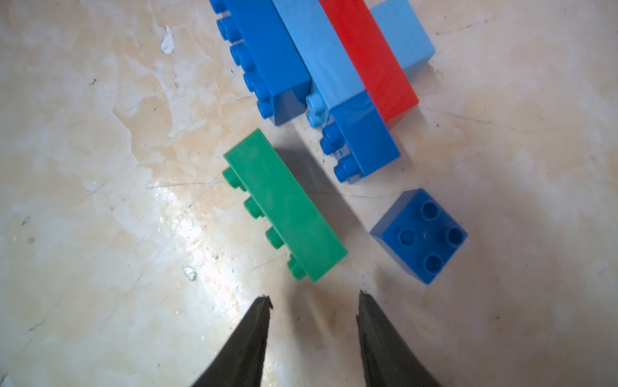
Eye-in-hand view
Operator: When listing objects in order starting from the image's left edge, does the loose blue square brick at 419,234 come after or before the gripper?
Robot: after
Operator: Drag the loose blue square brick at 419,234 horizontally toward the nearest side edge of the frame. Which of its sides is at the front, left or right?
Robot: right
